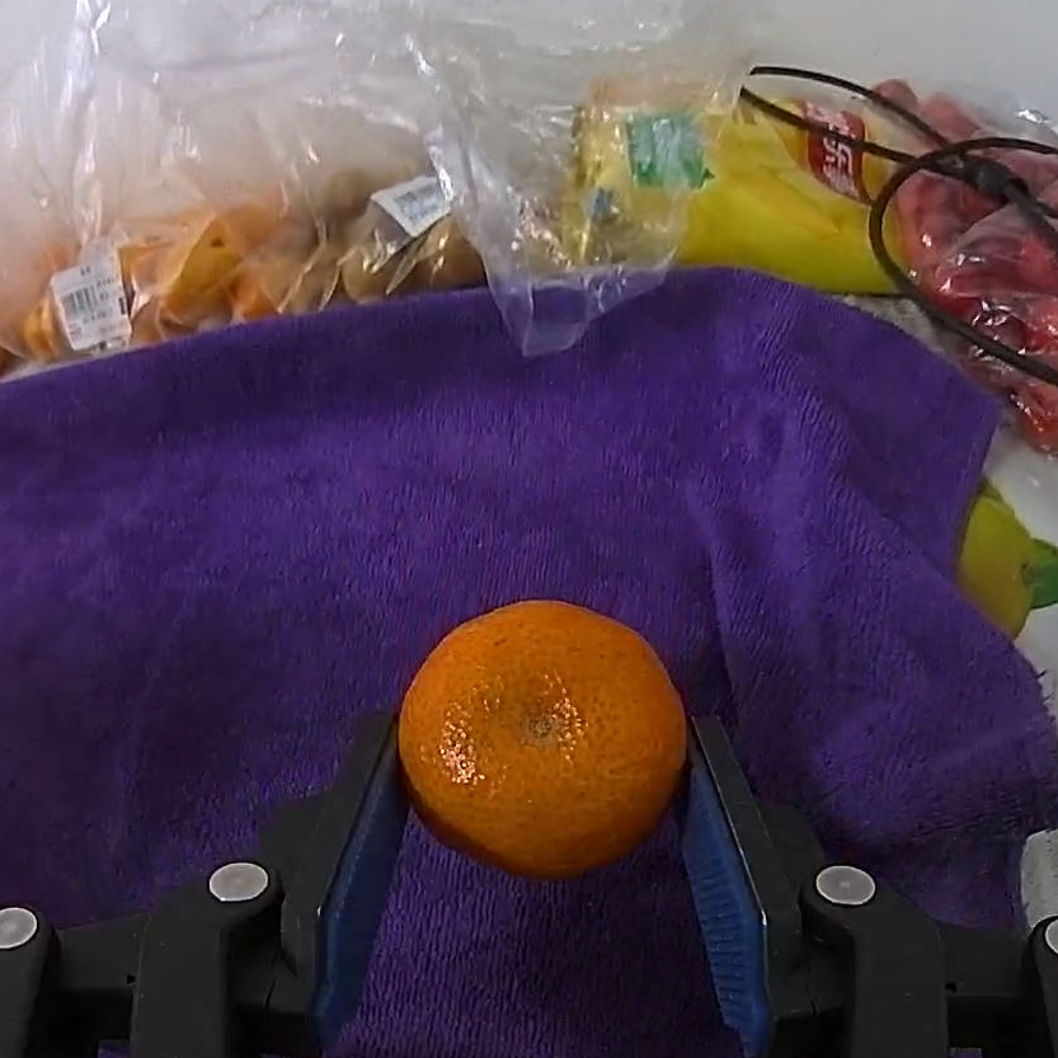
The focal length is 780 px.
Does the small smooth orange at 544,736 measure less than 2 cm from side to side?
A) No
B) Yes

A

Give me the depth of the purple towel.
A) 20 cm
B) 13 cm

A

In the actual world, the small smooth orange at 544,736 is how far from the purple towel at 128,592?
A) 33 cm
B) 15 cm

B

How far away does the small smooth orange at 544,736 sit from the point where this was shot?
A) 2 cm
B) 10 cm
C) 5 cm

B

